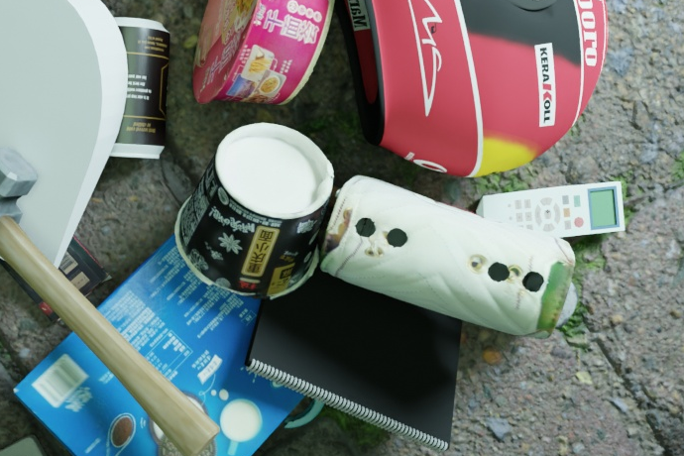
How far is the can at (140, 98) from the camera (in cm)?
86.9
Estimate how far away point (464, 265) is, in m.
0.731
